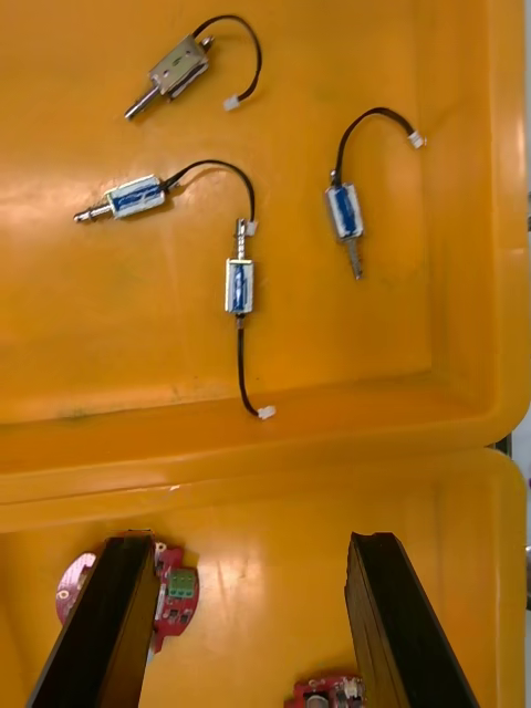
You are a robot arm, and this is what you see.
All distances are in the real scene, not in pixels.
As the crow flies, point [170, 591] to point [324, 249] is 23 centimeters.
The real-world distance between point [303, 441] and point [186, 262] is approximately 12 centimeters.
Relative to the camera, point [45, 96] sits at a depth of 24 centimeters.
